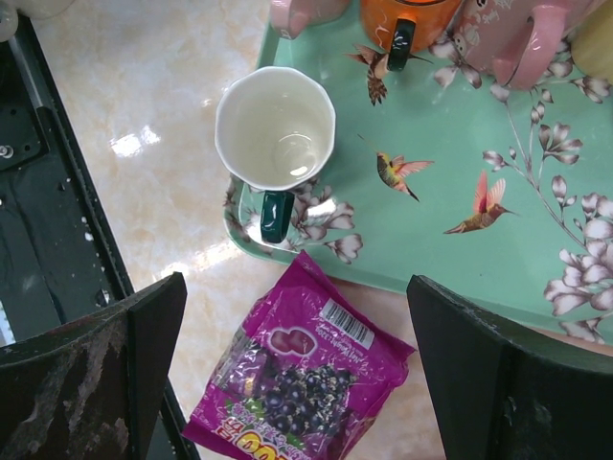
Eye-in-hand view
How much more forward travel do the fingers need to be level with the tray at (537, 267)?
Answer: 11.5cm.
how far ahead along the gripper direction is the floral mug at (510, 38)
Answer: 21.6cm.
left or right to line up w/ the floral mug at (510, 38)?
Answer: Right.
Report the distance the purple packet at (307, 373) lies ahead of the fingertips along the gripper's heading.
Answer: 2.7cm.
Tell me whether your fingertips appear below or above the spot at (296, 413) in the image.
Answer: Above.
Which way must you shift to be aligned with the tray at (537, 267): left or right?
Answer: Right.
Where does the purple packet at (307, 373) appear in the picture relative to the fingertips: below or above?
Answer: Below.
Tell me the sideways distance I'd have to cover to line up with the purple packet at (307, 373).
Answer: Right: 0.5cm.
